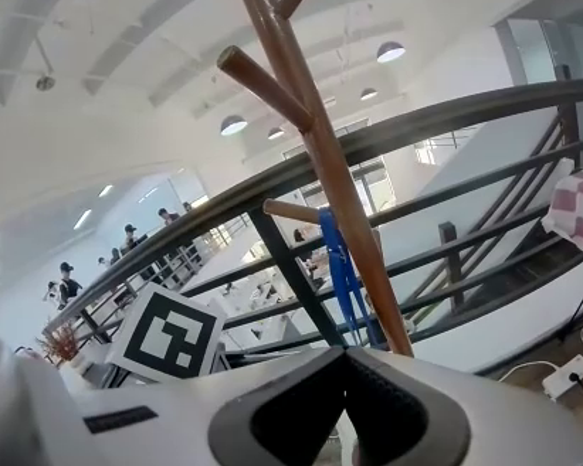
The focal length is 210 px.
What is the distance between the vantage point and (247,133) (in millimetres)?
5697

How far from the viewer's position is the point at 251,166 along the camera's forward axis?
6.059 metres

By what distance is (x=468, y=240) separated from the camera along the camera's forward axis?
50.3cm

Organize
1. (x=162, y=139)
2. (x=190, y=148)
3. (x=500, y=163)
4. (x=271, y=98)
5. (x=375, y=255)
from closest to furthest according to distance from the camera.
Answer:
(x=271, y=98) < (x=375, y=255) < (x=500, y=163) < (x=162, y=139) < (x=190, y=148)

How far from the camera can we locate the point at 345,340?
714mm

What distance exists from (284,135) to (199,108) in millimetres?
2450

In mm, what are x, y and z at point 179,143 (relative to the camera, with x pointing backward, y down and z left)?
(-4350, -1858, 2418)

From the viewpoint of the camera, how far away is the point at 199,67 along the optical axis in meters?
3.357

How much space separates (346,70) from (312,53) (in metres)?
1.170

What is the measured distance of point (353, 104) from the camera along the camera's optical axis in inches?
207.09

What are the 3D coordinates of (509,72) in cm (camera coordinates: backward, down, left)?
(-165.0, -246.5, -293.3)

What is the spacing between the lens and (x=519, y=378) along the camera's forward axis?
40.7 cm

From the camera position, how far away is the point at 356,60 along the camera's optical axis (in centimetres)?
431.4

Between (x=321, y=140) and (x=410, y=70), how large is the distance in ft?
18.852

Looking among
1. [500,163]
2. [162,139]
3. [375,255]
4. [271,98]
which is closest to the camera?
[271,98]

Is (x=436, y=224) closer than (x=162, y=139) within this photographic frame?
Yes

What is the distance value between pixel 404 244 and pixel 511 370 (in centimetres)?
165.9

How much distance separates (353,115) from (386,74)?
1.419 m

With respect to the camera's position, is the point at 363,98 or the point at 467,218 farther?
the point at 363,98

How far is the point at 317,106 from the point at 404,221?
209.5 cm

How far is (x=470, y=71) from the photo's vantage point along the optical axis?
235.8cm

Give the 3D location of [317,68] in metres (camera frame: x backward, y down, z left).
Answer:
(-4.563, -4.023, -0.422)

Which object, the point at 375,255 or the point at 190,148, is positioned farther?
the point at 190,148
